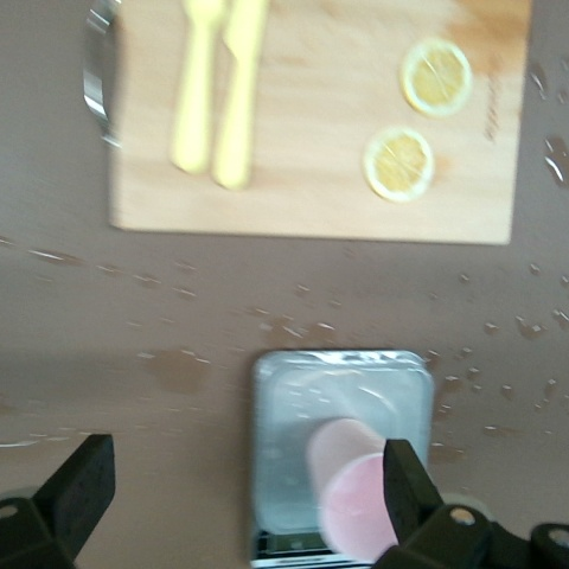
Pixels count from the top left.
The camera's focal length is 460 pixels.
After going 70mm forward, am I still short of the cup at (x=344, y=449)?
Yes.
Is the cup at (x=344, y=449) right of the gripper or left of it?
Right, judging by the image.
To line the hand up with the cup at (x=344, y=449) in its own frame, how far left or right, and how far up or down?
Move 56mm right and 64mm down.
